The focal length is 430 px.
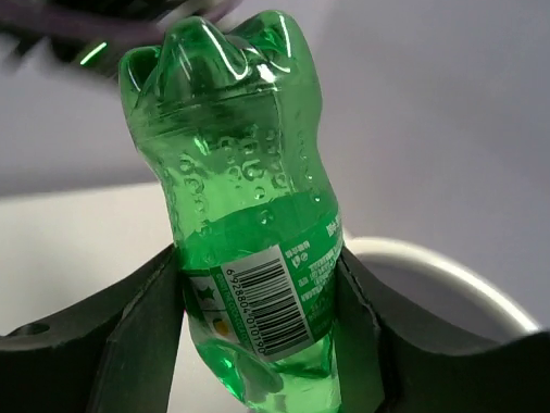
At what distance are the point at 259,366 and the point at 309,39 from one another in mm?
857

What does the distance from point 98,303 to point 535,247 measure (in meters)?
0.675

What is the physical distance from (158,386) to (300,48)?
4.01 inches

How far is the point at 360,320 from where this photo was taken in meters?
0.095

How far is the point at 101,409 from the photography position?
0.077 m

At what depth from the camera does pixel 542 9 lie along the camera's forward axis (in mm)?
570

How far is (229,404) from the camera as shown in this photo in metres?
0.523

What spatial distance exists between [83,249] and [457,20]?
0.678m

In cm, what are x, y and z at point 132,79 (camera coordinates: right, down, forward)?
(-4.1, -3.6, 12.1)

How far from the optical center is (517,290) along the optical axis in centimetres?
64.7

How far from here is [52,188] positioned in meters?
0.745

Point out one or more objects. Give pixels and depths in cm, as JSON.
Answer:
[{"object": "green bottle", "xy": [246, 255], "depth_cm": 11.8}]

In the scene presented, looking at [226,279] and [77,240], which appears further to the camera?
[77,240]

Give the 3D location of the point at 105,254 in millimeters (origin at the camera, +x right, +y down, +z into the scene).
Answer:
(-261, 75, 656)

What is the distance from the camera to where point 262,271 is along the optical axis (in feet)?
0.388

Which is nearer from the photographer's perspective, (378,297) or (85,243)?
(378,297)

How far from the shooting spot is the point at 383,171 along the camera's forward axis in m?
0.801

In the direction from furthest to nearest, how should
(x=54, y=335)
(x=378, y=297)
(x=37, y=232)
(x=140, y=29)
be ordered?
(x=37, y=232)
(x=140, y=29)
(x=378, y=297)
(x=54, y=335)
